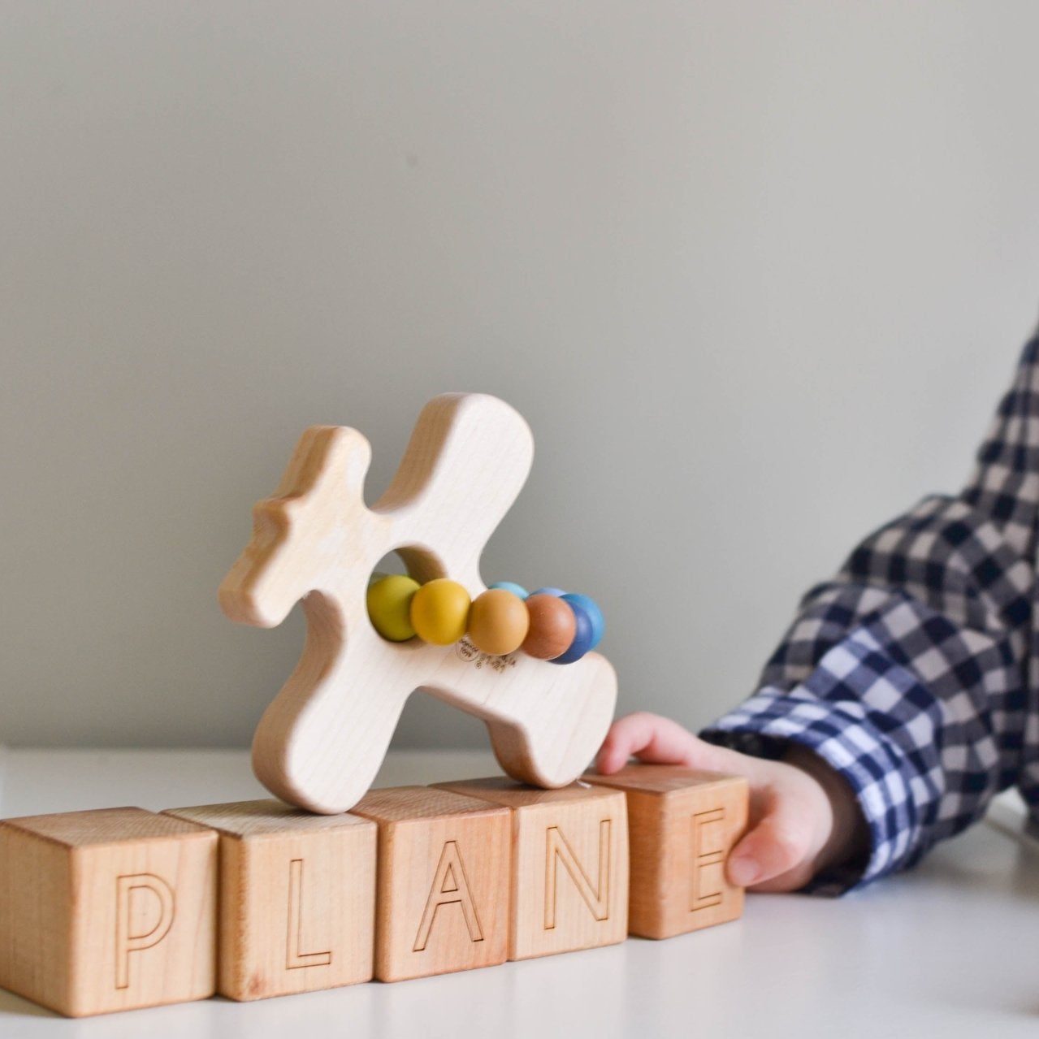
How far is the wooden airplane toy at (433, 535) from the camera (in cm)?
56.4
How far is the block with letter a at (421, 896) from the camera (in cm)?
56.1
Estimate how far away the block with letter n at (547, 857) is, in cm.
59.7
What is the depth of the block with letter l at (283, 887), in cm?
52.9
